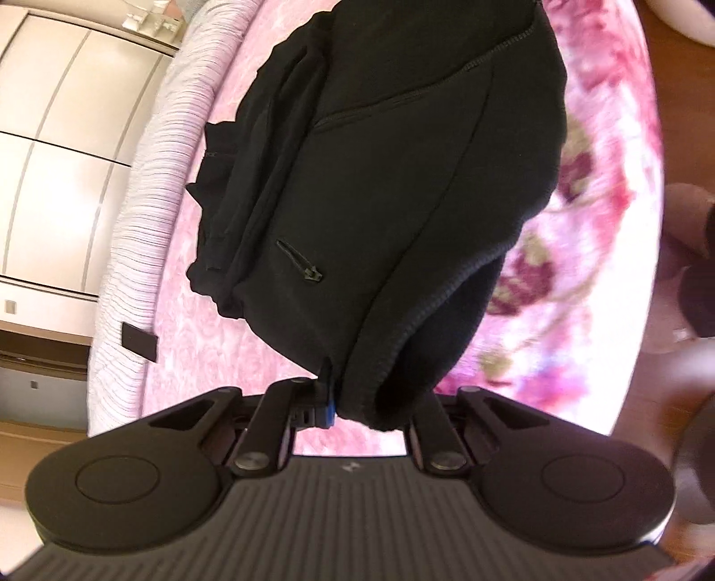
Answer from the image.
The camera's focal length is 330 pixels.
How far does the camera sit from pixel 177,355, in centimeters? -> Approximately 61.1 centimeters.
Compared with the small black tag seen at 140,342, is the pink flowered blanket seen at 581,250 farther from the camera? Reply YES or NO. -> NO.
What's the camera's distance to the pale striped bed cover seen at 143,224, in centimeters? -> Approximately 72.0 centimeters.
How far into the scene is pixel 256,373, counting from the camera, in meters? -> Approximately 0.392 meters.
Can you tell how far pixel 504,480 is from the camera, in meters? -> Approximately 0.052 meters.
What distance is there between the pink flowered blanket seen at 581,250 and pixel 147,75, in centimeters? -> Approximately 230.2 centimeters.
